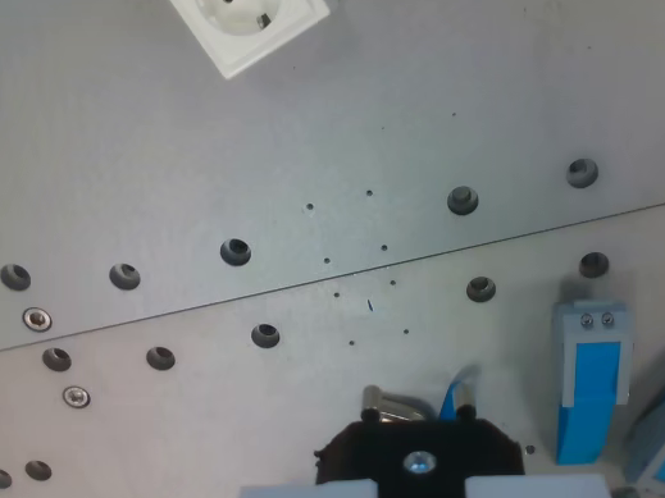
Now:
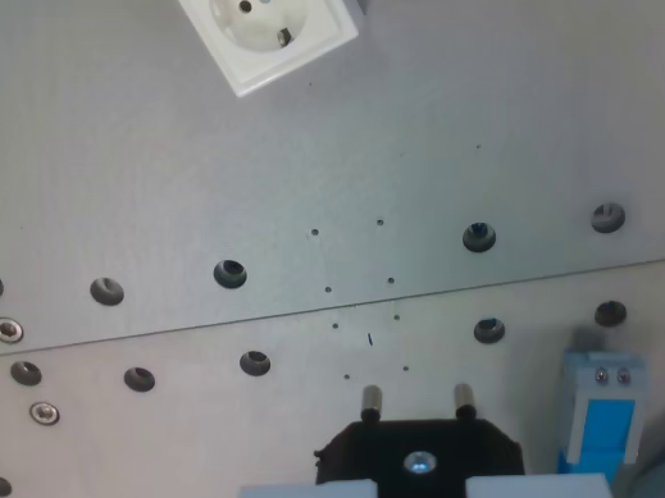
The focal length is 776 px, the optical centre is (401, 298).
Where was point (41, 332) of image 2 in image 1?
[67, 319]
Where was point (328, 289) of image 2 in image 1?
[327, 260]
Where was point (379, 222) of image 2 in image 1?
[369, 192]
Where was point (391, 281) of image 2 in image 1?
[384, 248]
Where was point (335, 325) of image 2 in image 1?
[336, 294]
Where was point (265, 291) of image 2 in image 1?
[269, 266]
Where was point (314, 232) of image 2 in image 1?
[309, 206]
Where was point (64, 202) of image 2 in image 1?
[80, 196]
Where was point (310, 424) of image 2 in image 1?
[321, 391]
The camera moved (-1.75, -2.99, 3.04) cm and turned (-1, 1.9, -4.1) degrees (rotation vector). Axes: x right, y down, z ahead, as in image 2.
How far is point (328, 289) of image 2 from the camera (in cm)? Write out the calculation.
Same point in image 1: (327, 260)
Lens distortion: small
With the camera's turn undone = (327, 260) rotated by (1, -1.9, 4.1) degrees = (304, 240)
Disparity in y = 240 - 289 = -49 px
Pixels from centre = 240 - 298 = -58 px
Depth = (focal length · move down - pixels from centre · move ahead) / disparity = (776 · (-2.99) - (-58) · 3.04) / (-49) = (-2320.24 - (-176.32)) / (-49) = -2143.92 / (-49) = 43.8 cm
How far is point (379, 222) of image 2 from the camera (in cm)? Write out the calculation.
Same point in image 1: (369, 192)
Lens distortion: small
With the camera's turn undone = (369, 192) rotated by (1, -1.9, 4.1) degrees = (351, 175)
Disparity in y = 175 - 222 = -47 px
Pixels from centre = 175 - 298 = -123 px
Depth = (focal length · move down - pixels from centre · move ahead) / disparity = (776 · (-2.99) - (-123) · 3.04) / (-47) = (-2320.24 - (-373.92)) / (-47) = -1946.32 / (-47) = 41.4 cm
